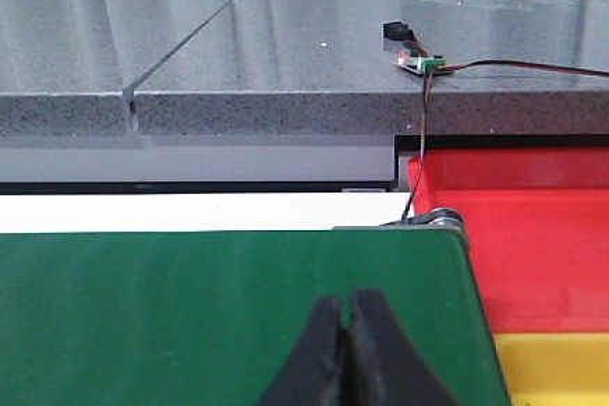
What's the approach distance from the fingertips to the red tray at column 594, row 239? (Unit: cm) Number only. 36.9
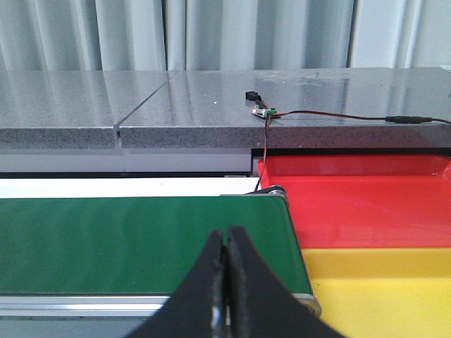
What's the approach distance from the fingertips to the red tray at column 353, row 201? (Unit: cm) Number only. 36.9
